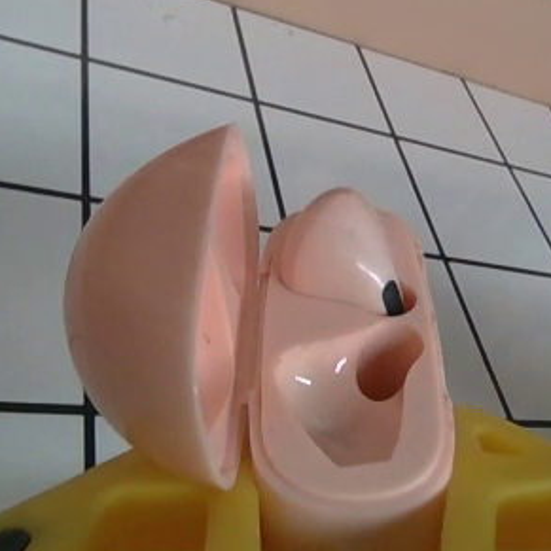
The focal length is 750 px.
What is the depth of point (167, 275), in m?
0.07
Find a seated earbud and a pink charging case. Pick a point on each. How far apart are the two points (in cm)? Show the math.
Seated earbud: at (334, 258), depth ≈ 8.5 cm
Pink charging case: at (300, 358), depth ≈ 7.9 cm
Gap in the image plane ≈ 1.0 cm
Depth gap = 8.5 − 7.9 = 0.6 cm
Distance = √(gap in the image plane² + depth gap²) = √(1.0² + 0.6²) = 1.2 cm
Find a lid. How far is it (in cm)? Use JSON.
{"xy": [161, 279], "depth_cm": 6.7}
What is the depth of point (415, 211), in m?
0.44
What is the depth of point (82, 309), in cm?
6.9
